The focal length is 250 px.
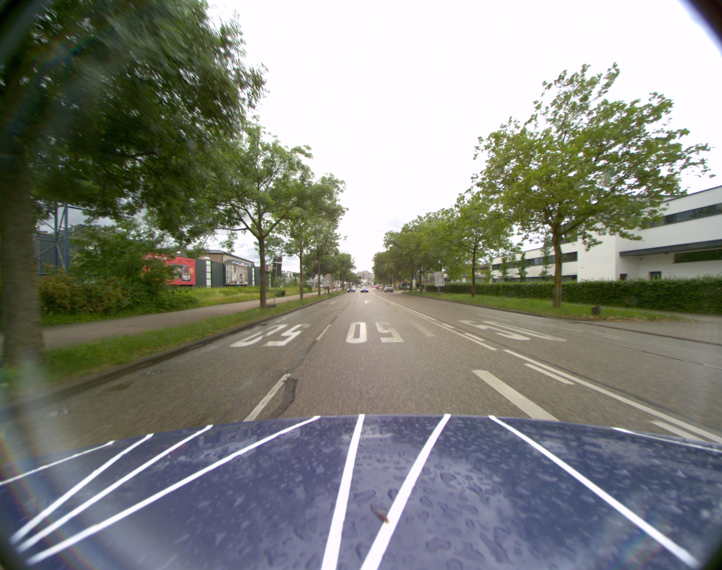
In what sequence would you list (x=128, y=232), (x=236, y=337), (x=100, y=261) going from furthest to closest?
(x=128, y=232), (x=100, y=261), (x=236, y=337)

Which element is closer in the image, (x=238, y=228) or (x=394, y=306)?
(x=238, y=228)

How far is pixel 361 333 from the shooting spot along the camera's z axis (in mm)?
8837

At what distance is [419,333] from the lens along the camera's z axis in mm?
8566

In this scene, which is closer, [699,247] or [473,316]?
[473,316]

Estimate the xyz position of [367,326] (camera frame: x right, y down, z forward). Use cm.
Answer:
(19, 158, 1023)

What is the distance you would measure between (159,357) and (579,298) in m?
23.9

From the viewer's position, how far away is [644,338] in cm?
834

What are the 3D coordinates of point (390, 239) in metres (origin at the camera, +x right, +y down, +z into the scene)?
(5.27, -9.03, 47.11)

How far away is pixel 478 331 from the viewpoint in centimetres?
879

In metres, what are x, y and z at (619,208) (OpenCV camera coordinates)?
(11.41, -3.54, 11.26)

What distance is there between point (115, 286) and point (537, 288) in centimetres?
2987

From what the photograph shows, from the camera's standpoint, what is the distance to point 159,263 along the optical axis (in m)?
14.0

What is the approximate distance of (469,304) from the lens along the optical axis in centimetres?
2234

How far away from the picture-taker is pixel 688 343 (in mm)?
7579

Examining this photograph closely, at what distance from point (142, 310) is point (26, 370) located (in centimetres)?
1107

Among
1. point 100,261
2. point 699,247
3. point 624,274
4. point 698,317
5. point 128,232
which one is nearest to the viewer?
point 698,317

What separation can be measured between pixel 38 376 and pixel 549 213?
20.7 metres

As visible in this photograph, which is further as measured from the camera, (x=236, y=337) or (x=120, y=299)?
(x=120, y=299)

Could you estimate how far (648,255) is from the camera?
26857 mm

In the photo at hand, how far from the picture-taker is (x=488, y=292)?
31166mm

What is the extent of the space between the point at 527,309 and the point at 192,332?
58.5 ft

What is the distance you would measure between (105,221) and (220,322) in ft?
15.3
